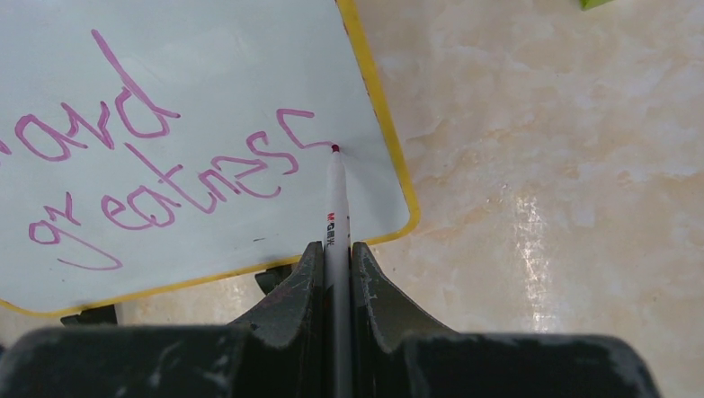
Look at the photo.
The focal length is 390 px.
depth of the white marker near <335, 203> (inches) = 5.9
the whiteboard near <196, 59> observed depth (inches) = 5.8
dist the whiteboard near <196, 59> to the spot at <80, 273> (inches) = 7.3
